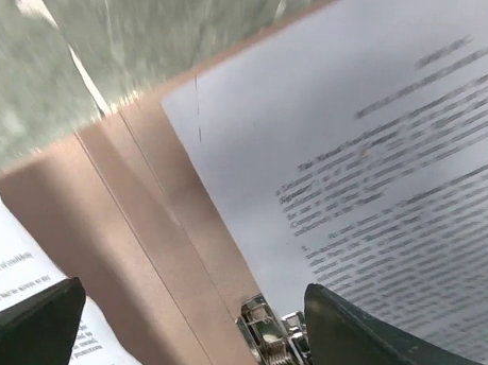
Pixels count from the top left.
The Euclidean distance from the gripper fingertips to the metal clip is 3.0 in.
